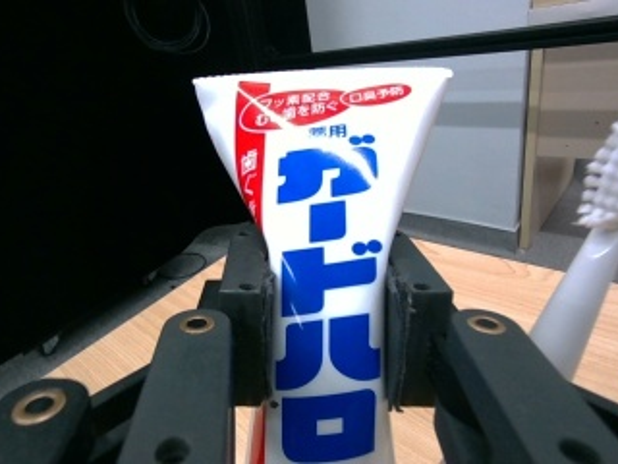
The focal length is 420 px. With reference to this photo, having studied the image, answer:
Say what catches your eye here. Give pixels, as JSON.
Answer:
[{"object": "white toothbrush", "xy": [615, 223]}]

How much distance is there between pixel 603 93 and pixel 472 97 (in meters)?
0.310

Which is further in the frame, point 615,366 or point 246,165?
point 615,366

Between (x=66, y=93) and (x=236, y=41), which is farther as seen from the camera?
(x=236, y=41)

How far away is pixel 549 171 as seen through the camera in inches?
56.14

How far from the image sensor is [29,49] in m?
0.957

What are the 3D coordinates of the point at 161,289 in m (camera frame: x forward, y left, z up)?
(1.494, 0.540, -0.208)

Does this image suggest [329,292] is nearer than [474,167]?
Yes

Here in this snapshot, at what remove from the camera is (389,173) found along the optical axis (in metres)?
0.086

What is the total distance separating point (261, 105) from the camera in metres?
0.088

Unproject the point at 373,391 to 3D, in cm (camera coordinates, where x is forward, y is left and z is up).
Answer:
(8.4, -1.3, -3.2)

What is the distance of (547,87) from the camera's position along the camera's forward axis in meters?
1.156

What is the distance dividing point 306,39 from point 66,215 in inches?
33.28

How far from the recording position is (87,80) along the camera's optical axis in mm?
1076

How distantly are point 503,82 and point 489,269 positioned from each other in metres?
0.995

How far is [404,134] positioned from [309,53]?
1.200m

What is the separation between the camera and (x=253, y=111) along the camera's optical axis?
8.8 centimetres

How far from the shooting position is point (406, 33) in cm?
124.8
